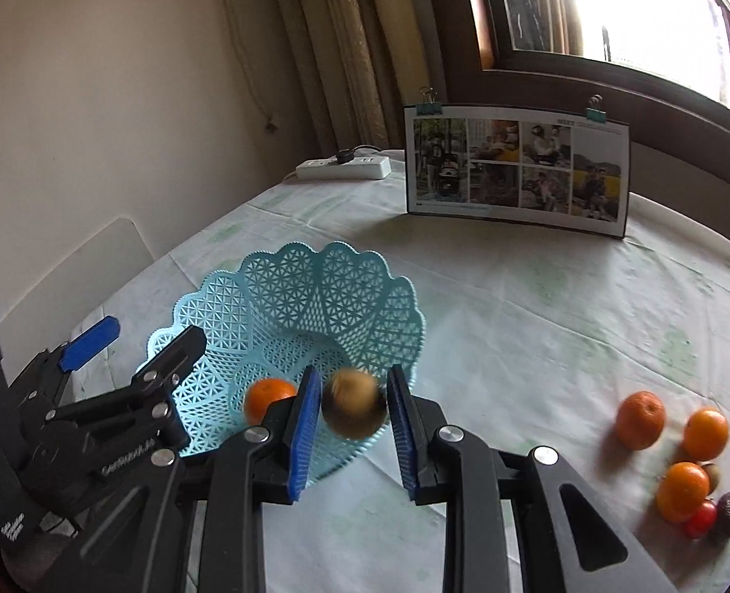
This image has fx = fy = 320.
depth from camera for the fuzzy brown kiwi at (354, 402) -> About 0.107 meters
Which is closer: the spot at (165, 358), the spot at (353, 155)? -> The spot at (165, 358)
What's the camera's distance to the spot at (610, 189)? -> About 0.278 meters
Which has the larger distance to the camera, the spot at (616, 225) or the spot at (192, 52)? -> The spot at (192, 52)
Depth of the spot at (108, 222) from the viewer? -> About 0.580 meters
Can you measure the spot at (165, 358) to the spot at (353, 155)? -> About 0.532 meters
